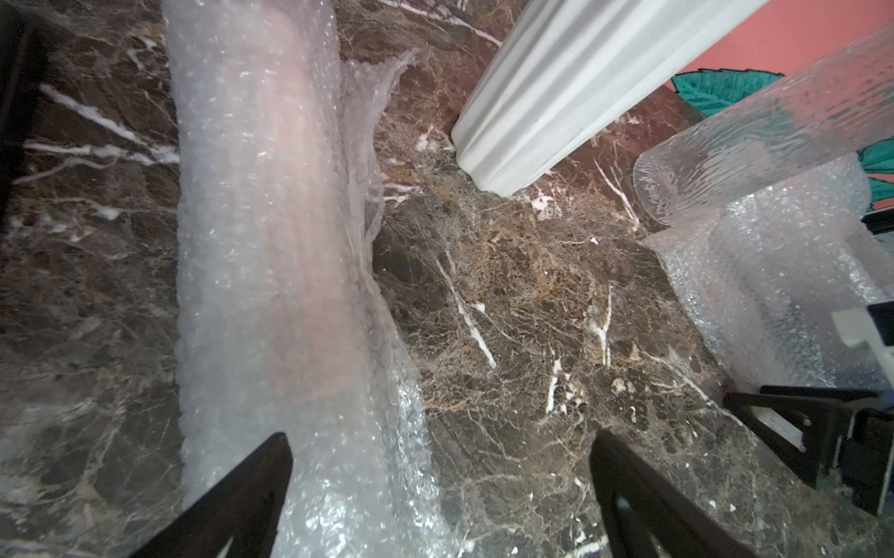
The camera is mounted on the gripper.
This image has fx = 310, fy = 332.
Q: Scanning the image from left to right, would you reach the tall white ribbed vase at (585, 55) before or after the gripper?
A: after
Q: From the camera's view, which way should the gripper move to get away from the tall white ribbed vase at (585, 55): left or right?
A: left
